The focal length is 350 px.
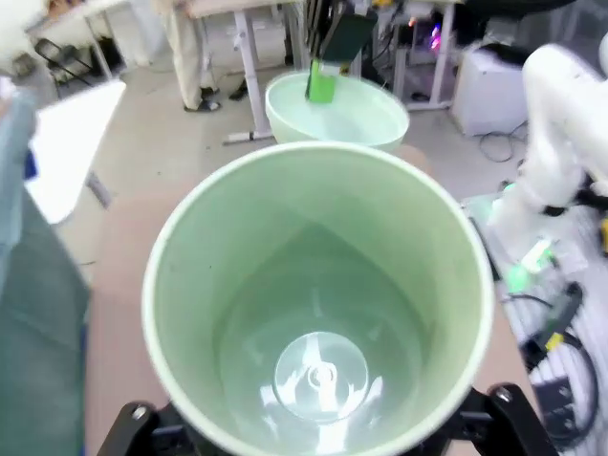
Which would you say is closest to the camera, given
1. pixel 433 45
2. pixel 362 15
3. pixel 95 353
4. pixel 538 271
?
pixel 362 15

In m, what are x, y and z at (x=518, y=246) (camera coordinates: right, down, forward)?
(0.416, 0.034, 0.582)

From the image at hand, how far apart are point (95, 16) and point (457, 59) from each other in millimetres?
3584

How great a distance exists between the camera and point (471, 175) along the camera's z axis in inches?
71.45

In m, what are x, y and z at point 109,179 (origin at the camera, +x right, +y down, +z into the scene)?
(-1.305, -0.331, 2.060)

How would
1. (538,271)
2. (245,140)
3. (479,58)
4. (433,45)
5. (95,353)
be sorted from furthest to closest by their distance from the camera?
(433,45), (245,140), (479,58), (538,271), (95,353)

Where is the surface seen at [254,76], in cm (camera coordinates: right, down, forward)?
(-26.0, -80.7, 170.8)

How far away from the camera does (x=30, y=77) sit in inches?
137.94

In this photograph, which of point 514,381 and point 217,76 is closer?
point 514,381

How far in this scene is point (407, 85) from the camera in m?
2.411

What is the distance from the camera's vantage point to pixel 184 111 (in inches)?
96.25

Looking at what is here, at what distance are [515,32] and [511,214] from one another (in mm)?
2607

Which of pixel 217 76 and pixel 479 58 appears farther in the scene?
pixel 217 76

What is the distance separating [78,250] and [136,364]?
5.504 ft

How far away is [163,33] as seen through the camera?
11.368ft

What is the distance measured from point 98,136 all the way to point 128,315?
58.2 centimetres

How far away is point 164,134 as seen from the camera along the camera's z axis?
228.7cm

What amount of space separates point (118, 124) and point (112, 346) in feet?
8.566

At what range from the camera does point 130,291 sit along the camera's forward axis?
0.477m

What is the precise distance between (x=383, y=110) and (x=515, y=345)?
354 millimetres

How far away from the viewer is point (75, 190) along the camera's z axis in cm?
66.9

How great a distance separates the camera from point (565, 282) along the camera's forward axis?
22.31 inches

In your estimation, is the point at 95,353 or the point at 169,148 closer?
the point at 95,353
